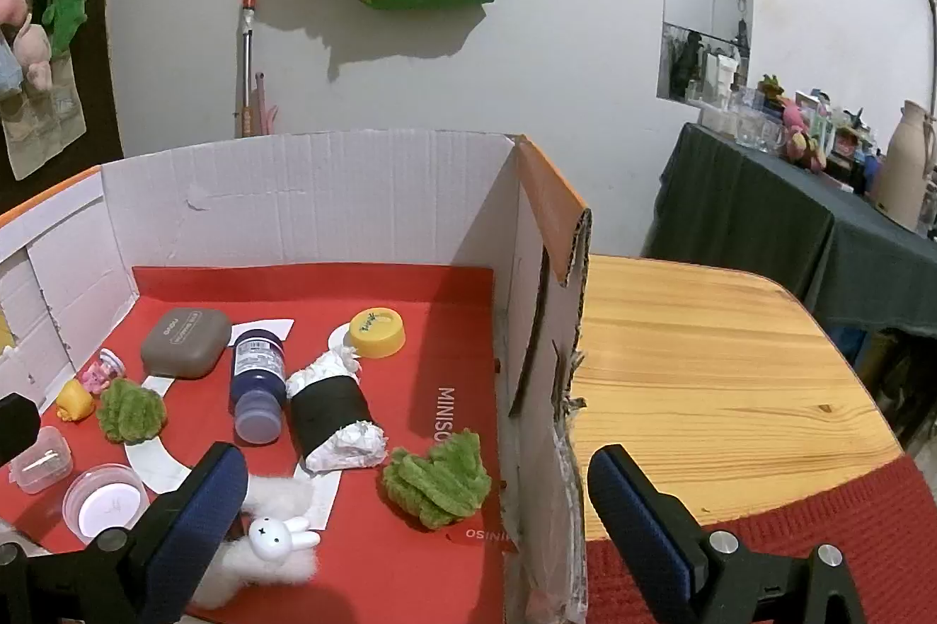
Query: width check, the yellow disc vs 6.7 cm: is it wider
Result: no
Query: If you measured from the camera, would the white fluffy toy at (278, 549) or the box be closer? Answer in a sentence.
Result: The nearer one is the white fluffy toy.
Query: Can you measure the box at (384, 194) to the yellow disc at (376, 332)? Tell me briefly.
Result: Looks like 7.4 cm.
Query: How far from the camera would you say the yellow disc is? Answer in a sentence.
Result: It's 22.4 cm away.
